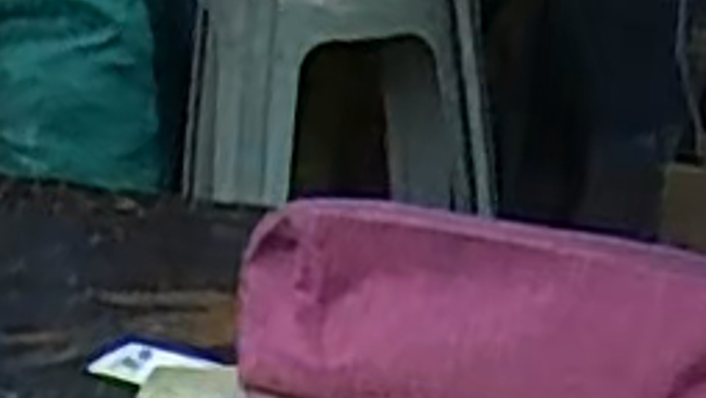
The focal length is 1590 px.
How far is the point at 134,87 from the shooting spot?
78.76 inches

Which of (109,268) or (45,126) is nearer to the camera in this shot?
(109,268)

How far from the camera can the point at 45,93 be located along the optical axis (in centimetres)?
197.4

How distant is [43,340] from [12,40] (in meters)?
1.361

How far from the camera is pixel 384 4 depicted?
1573 mm

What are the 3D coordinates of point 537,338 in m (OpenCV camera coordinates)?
(0.065, 0.049, 0.554)

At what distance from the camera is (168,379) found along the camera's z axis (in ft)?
2.028

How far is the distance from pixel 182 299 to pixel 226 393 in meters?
0.080

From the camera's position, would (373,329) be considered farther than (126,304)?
No

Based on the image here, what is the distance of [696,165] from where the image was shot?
1673 millimetres

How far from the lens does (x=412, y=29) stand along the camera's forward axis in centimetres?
159.2

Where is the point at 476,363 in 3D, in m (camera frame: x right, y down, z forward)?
(0.044, 0.058, 0.562)

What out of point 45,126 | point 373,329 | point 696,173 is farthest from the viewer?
point 45,126

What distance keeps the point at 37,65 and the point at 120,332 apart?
136.9 centimetres

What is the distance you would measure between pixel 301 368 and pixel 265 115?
3.964ft

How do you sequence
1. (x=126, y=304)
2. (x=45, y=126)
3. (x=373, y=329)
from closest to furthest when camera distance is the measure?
(x=373, y=329)
(x=126, y=304)
(x=45, y=126)

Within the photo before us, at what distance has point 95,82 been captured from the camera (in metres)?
1.981

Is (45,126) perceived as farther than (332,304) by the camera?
Yes

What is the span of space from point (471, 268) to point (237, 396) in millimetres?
108

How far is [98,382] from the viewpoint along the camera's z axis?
0.627 metres

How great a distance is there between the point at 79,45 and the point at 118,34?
48 millimetres

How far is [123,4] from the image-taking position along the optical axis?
2069mm

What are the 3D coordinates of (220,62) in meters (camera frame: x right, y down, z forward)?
(-0.145, -0.151, 1.781)
